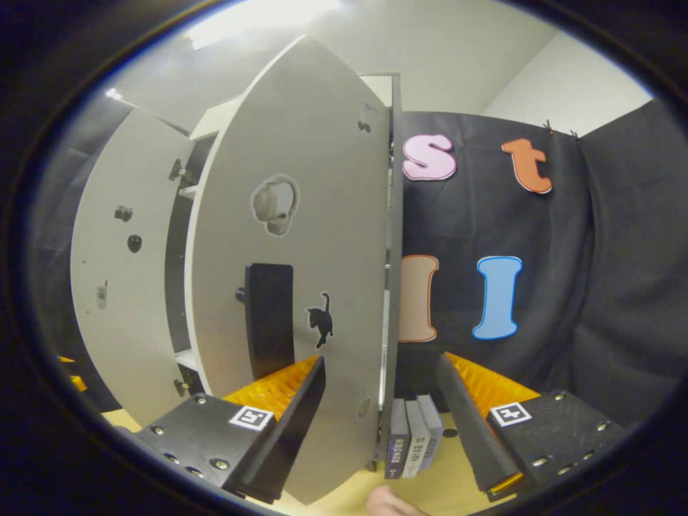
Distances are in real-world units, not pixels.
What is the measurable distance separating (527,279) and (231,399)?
2.647 ft

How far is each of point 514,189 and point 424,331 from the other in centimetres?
63.9

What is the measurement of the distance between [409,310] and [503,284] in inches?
12.71

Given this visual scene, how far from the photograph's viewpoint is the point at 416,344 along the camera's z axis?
0.663m

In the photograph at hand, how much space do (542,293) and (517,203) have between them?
0.366 meters

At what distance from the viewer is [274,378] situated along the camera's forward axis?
112mm

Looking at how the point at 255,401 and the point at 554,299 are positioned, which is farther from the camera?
the point at 554,299

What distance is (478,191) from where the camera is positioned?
641 millimetres

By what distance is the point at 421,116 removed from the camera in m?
0.727

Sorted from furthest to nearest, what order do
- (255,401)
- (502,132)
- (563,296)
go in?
(502,132), (563,296), (255,401)

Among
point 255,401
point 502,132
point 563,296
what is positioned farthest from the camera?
point 502,132

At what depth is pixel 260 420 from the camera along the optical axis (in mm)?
63

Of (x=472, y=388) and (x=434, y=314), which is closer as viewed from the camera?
(x=472, y=388)

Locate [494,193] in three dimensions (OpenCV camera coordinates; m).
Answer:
(0.498, -0.257, 0.622)

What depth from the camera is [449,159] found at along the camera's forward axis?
0.679 m

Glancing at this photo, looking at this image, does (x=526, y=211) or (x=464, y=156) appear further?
(x=464, y=156)

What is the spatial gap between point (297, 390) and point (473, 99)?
2.578 m

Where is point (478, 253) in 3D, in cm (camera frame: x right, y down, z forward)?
(41.6, -1.9, 62.5)

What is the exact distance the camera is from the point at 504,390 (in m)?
0.073

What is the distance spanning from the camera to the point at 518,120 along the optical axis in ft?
3.284

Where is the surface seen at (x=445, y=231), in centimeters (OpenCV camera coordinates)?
(31.5, -9.8, 66.3)

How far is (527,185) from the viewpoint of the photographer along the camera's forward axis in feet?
1.908

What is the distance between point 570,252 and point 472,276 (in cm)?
41.6
